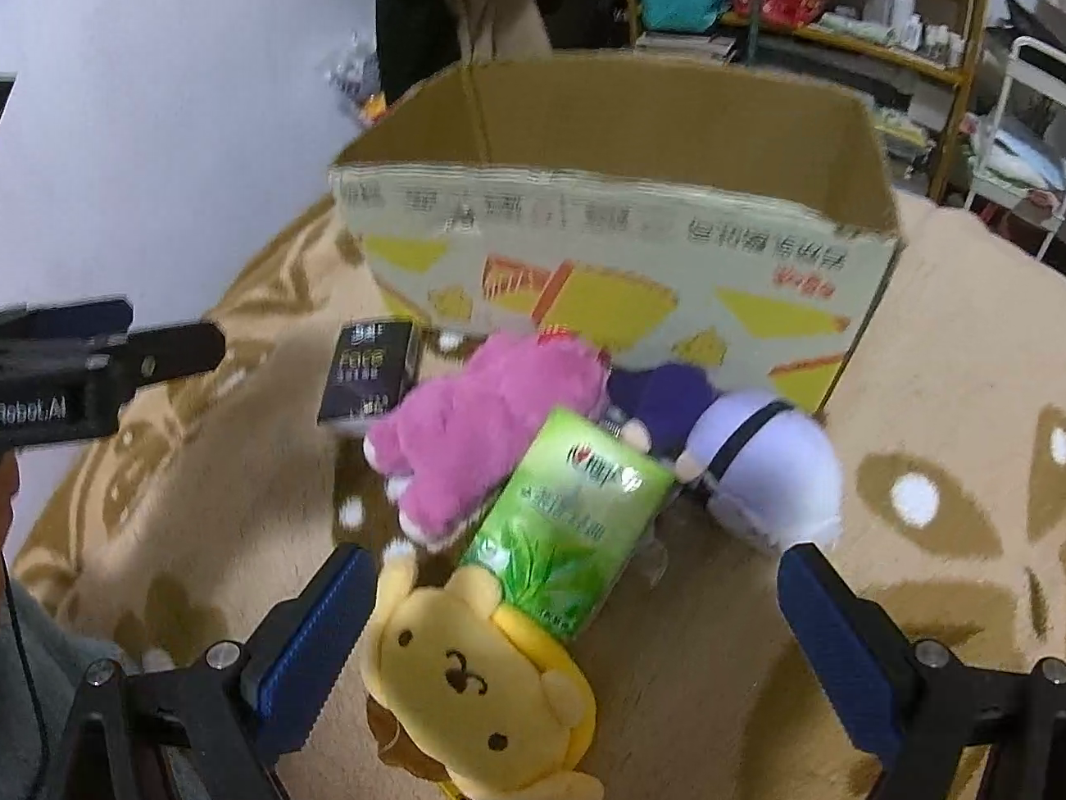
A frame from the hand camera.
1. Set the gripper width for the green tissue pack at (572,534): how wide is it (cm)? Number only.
5.3
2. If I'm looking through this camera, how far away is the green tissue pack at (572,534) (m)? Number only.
0.175
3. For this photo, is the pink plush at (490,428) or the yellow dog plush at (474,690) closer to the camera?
yellow dog plush
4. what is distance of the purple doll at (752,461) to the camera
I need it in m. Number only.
0.166
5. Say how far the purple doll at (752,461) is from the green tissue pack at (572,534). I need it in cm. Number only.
6.8
